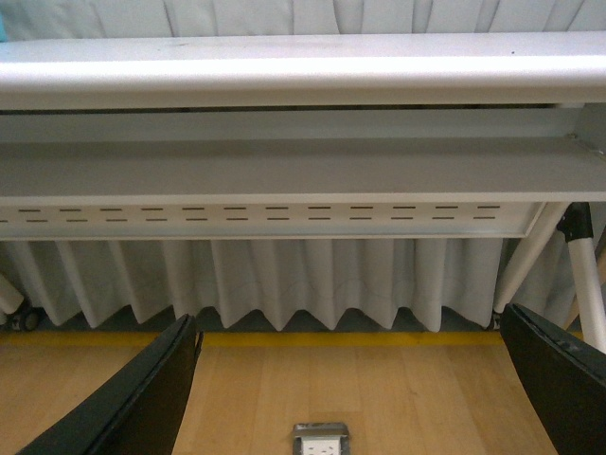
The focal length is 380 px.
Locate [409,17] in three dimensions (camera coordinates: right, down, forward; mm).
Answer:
(183, -370, 645)

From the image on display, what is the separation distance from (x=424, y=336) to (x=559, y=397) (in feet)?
2.89

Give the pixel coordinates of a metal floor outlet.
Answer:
[319, 440]

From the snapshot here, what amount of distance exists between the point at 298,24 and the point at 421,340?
0.73 meters

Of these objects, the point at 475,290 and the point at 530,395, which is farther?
the point at 475,290

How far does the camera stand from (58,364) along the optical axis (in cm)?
86.9

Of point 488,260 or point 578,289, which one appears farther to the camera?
point 488,260

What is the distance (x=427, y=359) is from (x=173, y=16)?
34.04 inches

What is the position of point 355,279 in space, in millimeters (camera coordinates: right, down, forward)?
(139, 125, 1008)

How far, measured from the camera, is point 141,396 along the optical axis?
72 mm

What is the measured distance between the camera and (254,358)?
86.9 centimetres

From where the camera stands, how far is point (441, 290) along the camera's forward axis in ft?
3.11

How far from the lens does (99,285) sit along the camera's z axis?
3.271ft

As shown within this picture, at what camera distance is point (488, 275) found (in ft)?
2.98

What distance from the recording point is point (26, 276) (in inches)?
40.28

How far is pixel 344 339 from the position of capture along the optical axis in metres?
0.90

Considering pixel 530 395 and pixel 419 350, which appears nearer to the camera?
pixel 530 395

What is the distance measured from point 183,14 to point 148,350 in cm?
70.8
